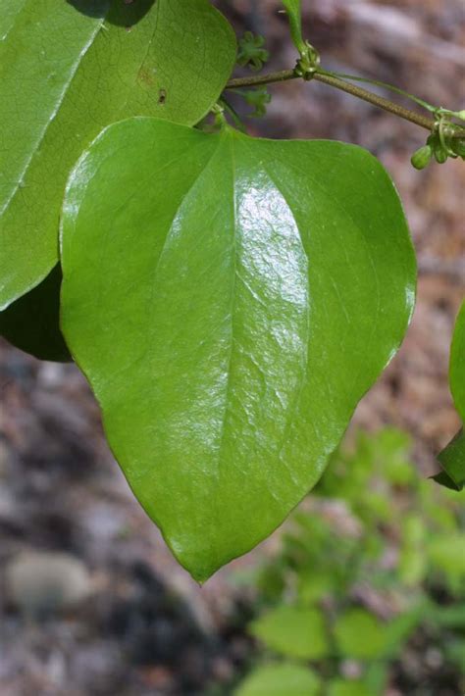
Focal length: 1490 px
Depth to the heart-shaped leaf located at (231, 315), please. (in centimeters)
Its depth is about 31.3 cm.

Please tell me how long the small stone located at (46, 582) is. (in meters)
Approximately 0.041 m.

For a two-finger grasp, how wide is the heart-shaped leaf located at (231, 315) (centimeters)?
Around 7.3 cm, I'd say.

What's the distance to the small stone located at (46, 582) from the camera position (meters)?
Estimated at 0.711 m.

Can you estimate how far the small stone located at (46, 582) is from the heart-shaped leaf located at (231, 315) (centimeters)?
Looks like 42.5 cm.

